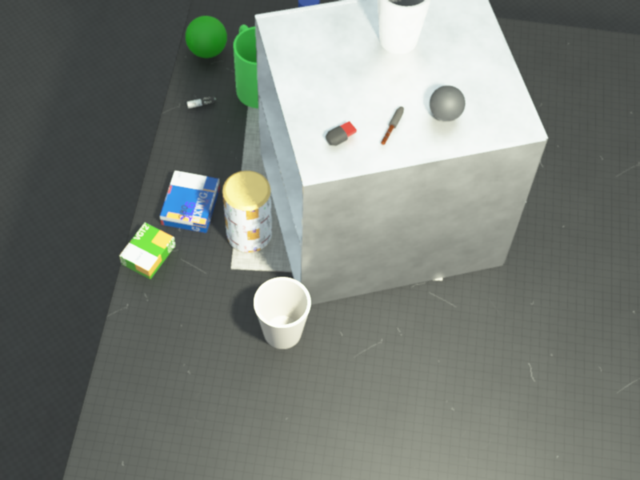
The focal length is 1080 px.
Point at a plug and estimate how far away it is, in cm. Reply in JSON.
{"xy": [340, 134], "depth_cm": 129.3}
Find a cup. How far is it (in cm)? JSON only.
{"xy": [282, 310], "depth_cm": 151.3}
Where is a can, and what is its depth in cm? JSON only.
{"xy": [248, 211], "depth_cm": 147.8}
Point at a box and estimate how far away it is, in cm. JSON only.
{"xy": [190, 202], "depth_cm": 159.2}
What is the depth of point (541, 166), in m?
1.673
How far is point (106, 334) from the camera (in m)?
1.506
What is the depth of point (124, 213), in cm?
241.3
